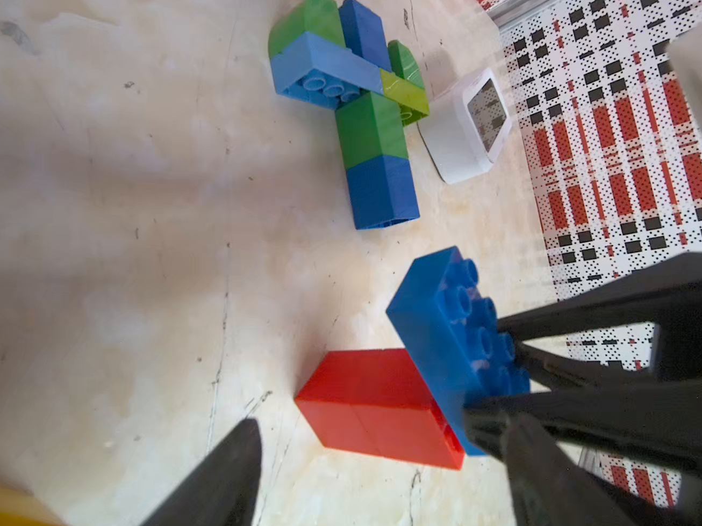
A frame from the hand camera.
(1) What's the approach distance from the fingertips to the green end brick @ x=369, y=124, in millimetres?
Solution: 168 mm
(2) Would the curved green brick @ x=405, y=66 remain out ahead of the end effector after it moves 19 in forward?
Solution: no
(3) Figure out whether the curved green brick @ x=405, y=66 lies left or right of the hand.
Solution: right
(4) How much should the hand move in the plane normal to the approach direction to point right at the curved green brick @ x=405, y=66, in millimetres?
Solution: 16 mm to the right and 69 mm up
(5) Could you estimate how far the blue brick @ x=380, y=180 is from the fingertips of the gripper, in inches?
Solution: 6.0 in
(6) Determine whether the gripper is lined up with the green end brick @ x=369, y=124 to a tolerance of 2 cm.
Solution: no
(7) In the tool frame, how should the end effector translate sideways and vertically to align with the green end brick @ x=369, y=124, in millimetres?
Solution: 8 mm to the left and 42 mm up
